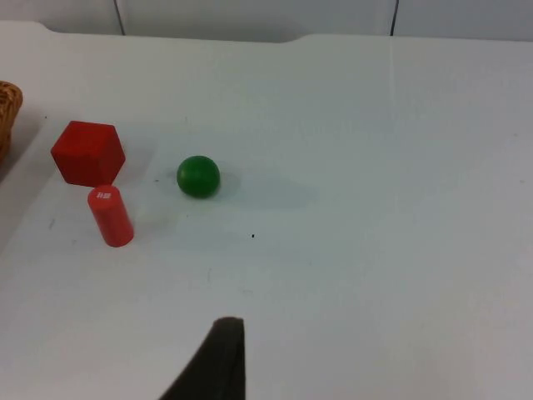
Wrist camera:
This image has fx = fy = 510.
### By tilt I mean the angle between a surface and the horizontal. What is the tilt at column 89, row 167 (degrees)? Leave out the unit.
87

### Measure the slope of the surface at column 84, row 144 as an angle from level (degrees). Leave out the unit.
2

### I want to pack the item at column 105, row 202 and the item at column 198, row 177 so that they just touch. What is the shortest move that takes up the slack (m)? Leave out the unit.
0.061

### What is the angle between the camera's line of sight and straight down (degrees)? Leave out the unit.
43

